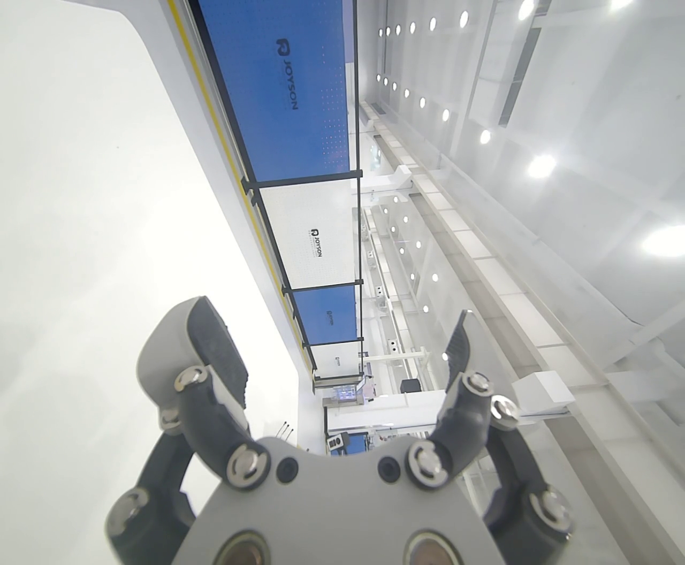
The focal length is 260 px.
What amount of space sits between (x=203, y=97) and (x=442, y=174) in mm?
4642

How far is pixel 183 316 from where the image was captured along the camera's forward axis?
3.62 inches

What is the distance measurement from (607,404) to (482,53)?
4.698 metres

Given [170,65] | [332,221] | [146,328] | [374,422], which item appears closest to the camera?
[146,328]

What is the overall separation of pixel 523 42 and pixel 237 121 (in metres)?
3.465

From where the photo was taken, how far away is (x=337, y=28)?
151.3cm

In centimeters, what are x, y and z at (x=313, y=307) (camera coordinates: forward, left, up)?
(305.2, 26.1, -13.1)

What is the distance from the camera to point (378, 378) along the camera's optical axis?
4985 millimetres

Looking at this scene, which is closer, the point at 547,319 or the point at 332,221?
the point at 332,221

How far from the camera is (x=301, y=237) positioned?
7.805 feet

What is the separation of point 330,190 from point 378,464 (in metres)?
2.238

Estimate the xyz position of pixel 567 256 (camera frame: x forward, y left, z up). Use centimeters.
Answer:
(276.6, -269.2, 47.9)

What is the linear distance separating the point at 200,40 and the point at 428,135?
5028mm

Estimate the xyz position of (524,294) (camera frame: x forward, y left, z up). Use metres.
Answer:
(3.386, -2.652, 0.054)

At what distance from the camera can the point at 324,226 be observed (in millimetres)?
2294

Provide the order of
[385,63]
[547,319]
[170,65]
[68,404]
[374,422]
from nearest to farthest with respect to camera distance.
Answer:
[68,404]
[170,65]
[547,319]
[374,422]
[385,63]

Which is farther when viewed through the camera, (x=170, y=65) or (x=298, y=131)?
(x=298, y=131)

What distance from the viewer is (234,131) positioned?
1.879m

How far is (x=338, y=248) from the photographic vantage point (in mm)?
2455

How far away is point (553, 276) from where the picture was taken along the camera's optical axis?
2.982 metres

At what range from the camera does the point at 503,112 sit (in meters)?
3.264

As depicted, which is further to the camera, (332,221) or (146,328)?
(332,221)

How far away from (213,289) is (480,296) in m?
4.399
